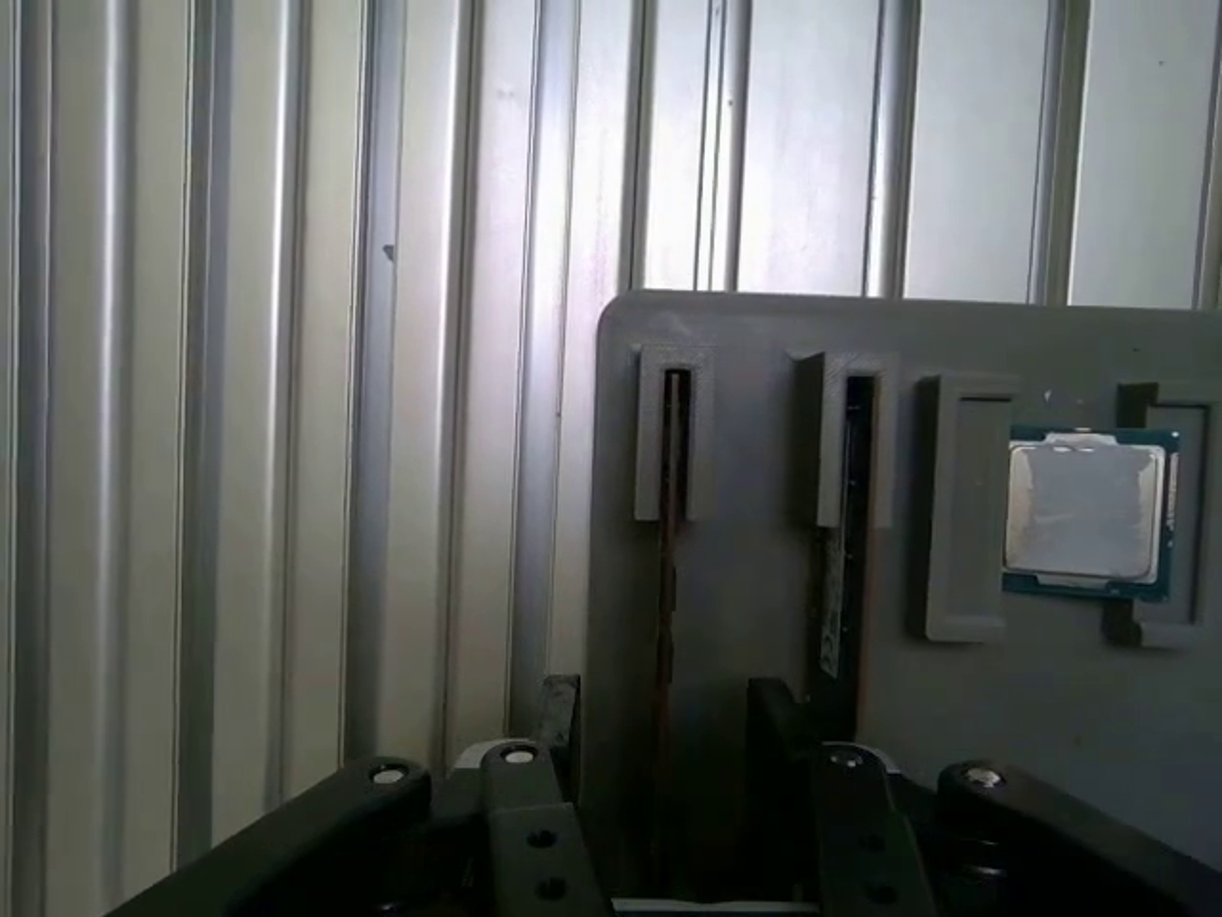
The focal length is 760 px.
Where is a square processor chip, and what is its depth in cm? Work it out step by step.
Location: (1093, 491)
Edges: (1085, 595), (1095, 431)
Size in the image = √((1095 - 1085)² + (595 - 431)²) = 164 px
Physical size ≈ 3.6 cm
Distance from the camera = focal length · physical size / size in the image = 760 · 3.6 / 164 = 16.7 cm
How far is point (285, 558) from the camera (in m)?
0.178
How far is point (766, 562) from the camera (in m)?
0.172
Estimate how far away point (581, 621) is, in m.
0.178
